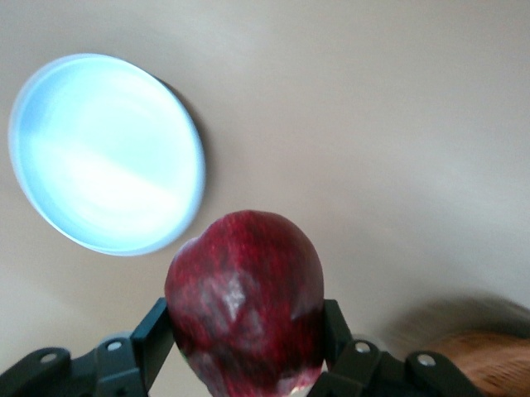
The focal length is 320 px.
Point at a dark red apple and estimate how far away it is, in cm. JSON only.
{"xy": [245, 283], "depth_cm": 11.8}
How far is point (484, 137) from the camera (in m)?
0.30
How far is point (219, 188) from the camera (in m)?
0.34
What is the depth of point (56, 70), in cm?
30.9
